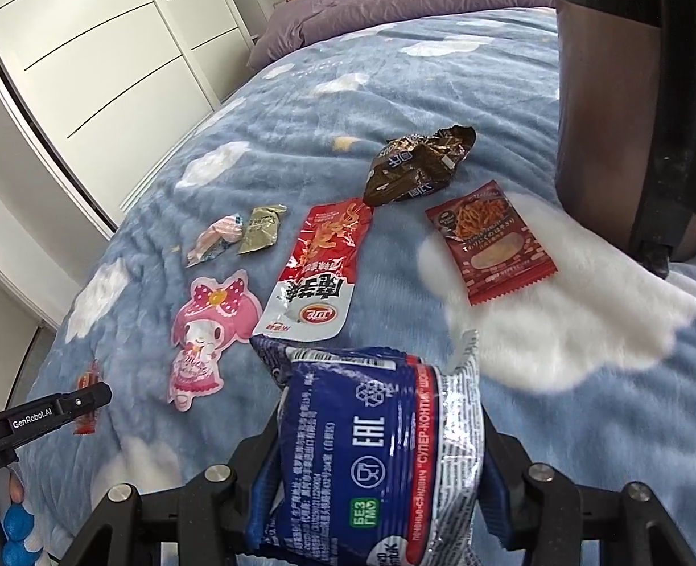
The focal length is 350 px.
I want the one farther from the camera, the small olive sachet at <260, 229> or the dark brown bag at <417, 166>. The more distant is the small olive sachet.
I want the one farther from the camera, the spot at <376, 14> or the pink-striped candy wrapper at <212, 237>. The more distant is the spot at <376, 14>.
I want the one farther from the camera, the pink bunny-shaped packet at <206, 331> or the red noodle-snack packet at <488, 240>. The more distant is the pink bunny-shaped packet.
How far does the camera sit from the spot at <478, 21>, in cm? 64.2 cm.
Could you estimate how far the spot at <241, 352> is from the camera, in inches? Estimated at 9.4 in.
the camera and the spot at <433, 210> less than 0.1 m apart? no
